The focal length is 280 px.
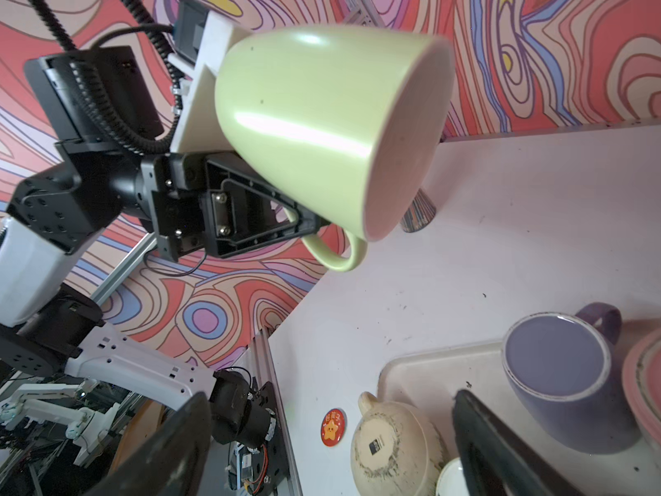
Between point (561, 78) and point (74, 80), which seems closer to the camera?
point (74, 80)

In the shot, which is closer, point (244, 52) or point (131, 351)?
point (244, 52)

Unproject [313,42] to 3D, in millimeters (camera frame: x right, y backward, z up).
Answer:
(-7, -112, 78)

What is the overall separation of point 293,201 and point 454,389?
319mm

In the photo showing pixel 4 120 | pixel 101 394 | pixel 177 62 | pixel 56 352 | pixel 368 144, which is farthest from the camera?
pixel 101 394

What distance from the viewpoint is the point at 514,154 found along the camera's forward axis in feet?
1.81

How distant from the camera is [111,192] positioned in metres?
0.23

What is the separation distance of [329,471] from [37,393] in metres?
1.29

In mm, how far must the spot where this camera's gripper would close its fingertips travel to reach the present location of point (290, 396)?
512

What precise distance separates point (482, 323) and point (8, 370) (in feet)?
2.03

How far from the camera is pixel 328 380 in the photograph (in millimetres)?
508

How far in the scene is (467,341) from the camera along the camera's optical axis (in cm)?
38.1

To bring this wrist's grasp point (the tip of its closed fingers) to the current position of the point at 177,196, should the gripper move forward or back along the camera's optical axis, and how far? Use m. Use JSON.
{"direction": "forward", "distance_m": 0.077}

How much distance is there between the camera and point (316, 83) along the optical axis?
0.11m

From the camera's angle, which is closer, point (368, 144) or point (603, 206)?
point (368, 144)

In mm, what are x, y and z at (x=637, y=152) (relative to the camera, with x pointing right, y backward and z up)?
(422, -388, 124)

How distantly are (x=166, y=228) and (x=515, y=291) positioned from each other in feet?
1.36

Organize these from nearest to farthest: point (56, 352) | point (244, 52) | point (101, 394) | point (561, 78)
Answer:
point (244, 52) → point (56, 352) → point (561, 78) → point (101, 394)

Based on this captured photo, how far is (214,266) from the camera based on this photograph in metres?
0.72

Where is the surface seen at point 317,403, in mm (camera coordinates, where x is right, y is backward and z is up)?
(-24, -491, -257)

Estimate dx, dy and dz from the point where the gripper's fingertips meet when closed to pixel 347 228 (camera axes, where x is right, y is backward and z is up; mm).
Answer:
(10, -30, 58)

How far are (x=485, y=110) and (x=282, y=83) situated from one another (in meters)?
0.69

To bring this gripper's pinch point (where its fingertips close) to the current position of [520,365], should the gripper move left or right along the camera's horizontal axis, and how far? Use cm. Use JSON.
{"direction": "right", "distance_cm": 16.8}

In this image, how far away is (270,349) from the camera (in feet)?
2.32

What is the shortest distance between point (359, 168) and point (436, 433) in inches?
11.71

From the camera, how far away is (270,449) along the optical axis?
48.2cm

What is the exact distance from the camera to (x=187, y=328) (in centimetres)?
74.0
